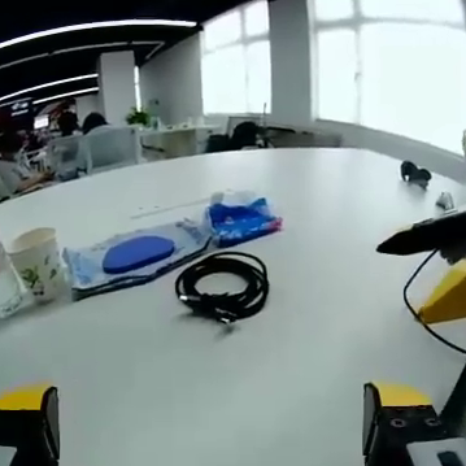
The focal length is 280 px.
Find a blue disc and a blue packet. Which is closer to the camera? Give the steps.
Blue disc: pixel (138, 256), depth ≈ 38.4 cm
Blue packet: pixel (243, 218), depth ≈ 46.6 cm
Compare the depths: 38.4 < 46.6
Closer to the camera: blue disc
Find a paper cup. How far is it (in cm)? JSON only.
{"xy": [39, 264], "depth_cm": 29.1}
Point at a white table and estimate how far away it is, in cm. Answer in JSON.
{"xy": [188, 382], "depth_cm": 22.4}
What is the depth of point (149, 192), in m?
0.691
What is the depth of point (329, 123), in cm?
233.7
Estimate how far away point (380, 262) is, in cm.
36.6
